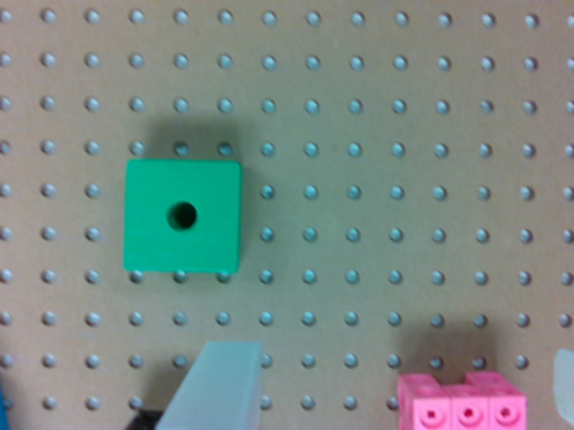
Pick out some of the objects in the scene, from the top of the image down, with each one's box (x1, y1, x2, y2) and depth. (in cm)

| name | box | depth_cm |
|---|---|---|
| green block | [124, 159, 242, 272] | 30.9 |
| pink toy brick | [466, 373, 527, 430] | 29.0 |
| pink toy brick | [398, 374, 452, 430] | 28.7 |
| pink toy brick | [443, 385, 490, 430] | 28.9 |

